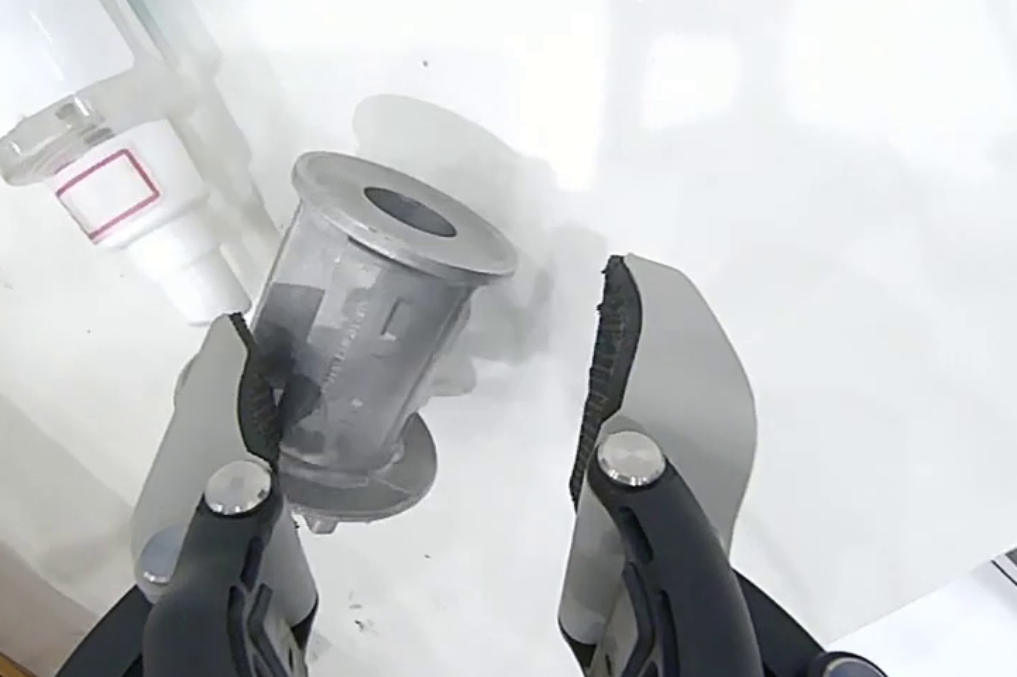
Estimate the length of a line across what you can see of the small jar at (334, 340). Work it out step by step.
Physical span ≈ 3.2 cm
Edges: (256, 311), (436, 380)
Apparent span = √((436 − 256)² + (380 − 311)²) = 193 px
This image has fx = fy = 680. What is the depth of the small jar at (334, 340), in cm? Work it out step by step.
Distance from the camera = focal length × physical span / apparent span = 680 × 3.2 / 193 = 11.3 cm
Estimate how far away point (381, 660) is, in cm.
22.4
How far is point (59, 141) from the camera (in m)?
0.123
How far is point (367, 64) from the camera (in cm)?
14.0
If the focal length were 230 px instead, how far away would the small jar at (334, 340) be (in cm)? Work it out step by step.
Distance from the camera = focal length × physical span / apparent span = 230 × 3.2 / 193 = 3.8 cm
